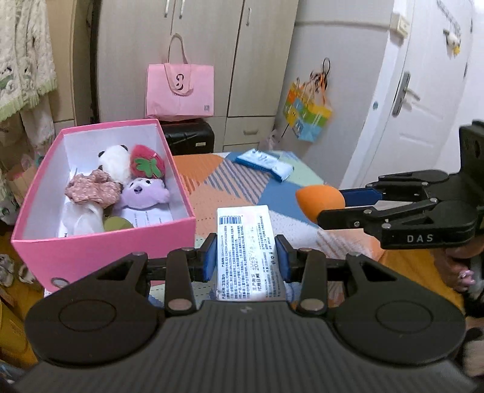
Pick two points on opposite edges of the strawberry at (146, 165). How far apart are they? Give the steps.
Physical size ≈ 4.9 cm
Opposite edges: (146, 178), (148, 147)
Apparent size = √((148 - 146)² + (178 - 147)²) = 31 px
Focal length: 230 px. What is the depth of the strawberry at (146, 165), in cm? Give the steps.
Depth = focal length × physical size / apparent size = 230 × 4.9 / 31 = 36.4 cm
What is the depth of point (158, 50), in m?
0.85
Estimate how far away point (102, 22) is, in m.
0.64
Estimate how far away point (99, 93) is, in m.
0.83
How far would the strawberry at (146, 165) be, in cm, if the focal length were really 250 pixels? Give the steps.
Depth = focal length × physical size / apparent size = 250 × 4.9 / 31 = 39.5 cm
